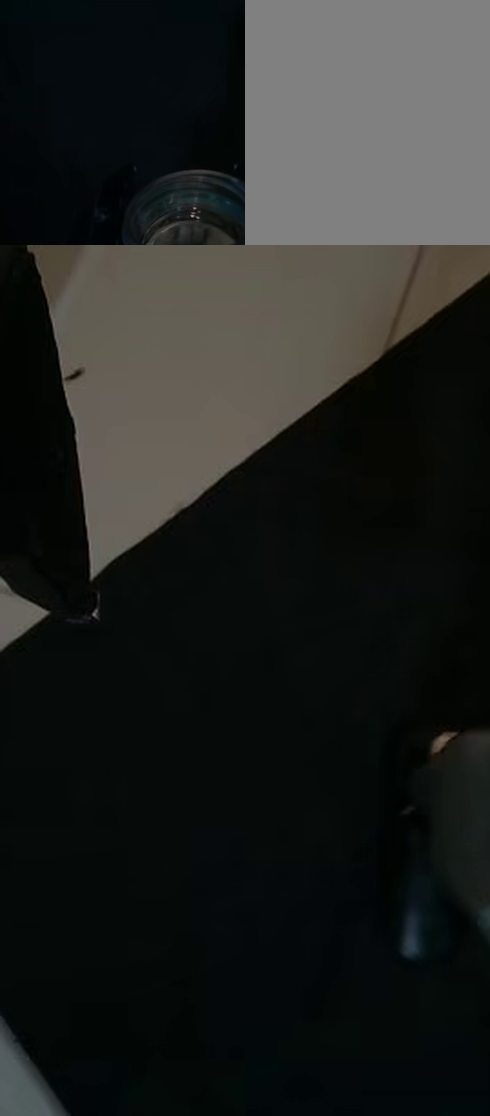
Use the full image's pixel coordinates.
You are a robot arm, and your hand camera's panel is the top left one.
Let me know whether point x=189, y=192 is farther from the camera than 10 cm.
Nope.
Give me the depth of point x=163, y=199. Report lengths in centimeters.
8.4 cm.
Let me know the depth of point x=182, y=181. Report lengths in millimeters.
84 mm.
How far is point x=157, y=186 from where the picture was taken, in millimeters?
84 mm.
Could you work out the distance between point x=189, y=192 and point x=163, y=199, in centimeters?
0.6 cm.
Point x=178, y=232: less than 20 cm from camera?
Yep.
